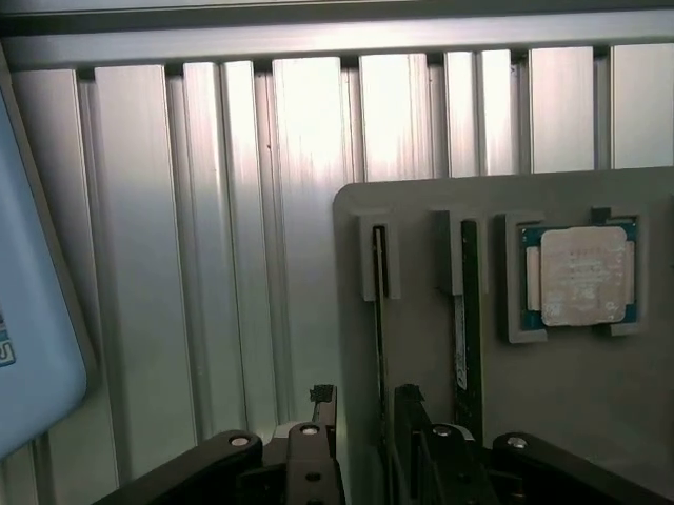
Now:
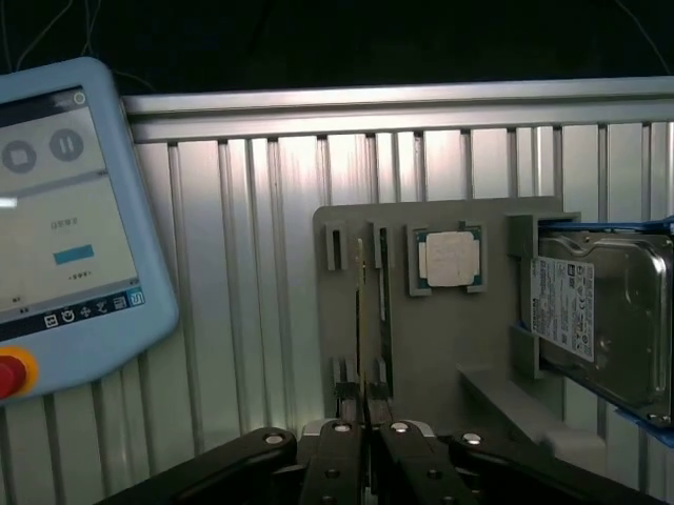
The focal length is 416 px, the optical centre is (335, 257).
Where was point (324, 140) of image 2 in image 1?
[354, 67]
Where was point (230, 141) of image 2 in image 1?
[187, 67]
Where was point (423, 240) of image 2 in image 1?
[536, 242]
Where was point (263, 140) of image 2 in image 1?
[246, 65]
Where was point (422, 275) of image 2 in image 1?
[532, 305]
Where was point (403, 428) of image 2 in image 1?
on the gripper
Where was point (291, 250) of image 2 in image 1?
[295, 260]
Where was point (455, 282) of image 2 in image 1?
[591, 318]
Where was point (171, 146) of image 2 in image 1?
[82, 78]
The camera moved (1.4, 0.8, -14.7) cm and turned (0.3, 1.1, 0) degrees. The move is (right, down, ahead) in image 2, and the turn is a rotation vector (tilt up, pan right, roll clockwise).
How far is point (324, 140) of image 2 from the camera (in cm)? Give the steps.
In image 1: (354, 67)
Lens distortion: small
Without the rotation = (354, 67) rotated by (-0.3, -1.1, 0) degrees = (346, 70)
Disparity in y = 70 - 140 = -70 px
Pixels from centre = 70 - 257 = -187 px
Depth = (focal length · move down - pixels from centre · move ahead) / disparity = (416 · 0.8 - (-187) · (-14.7)) / (-70) = (332.8 - 2748.9) / (-70) = -2416.1 / (-70) = 34.5 cm
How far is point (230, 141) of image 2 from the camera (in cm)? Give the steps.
In image 1: (187, 67)
Lens distortion: small
Without the rotation = (187, 67) rotated by (-0.3, -1.1, 0) degrees = (178, 68)
Disparity in y = 68 - 141 = -73 px
Pixels from centre = 68 - 257 = -189 px
Depth = (focal length · move down - pixels from centre · move ahead) / disparity = (416 · 0.8 - (-189) · (-14.7)) / (-73) = (332.8 - 2778.3) / (-73) = -2445.5 / (-73) = 33.5 cm
